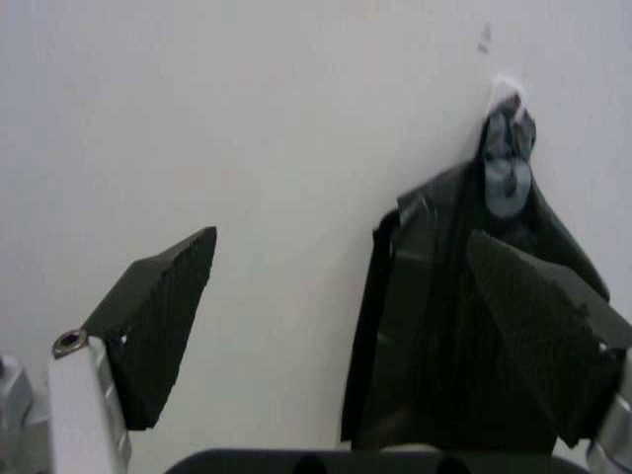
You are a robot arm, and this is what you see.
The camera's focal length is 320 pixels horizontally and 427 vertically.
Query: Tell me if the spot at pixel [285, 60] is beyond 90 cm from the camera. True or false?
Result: False
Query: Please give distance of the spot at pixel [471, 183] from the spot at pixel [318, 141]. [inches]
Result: 8.6
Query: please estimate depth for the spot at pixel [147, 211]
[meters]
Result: 0.423
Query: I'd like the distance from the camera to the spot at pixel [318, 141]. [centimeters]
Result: 43.8
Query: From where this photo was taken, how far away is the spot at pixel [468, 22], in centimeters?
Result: 43.9
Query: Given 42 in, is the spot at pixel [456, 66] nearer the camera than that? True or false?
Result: True
